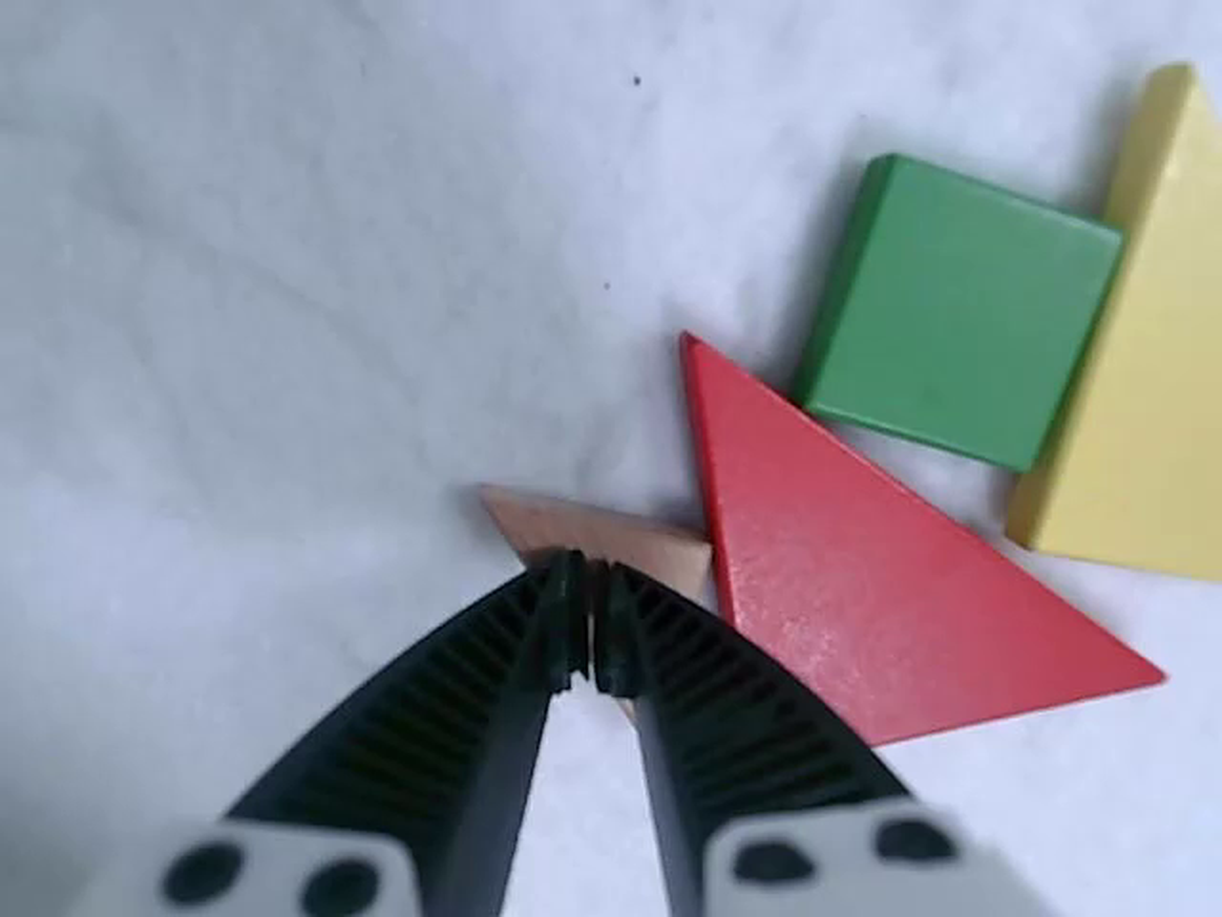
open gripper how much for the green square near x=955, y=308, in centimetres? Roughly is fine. I'd put it at 4 cm.
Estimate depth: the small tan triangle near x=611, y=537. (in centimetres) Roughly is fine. About 12 cm from the camera.
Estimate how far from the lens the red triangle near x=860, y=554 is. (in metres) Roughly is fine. The red triangle near x=860, y=554 sits about 0.13 m away.
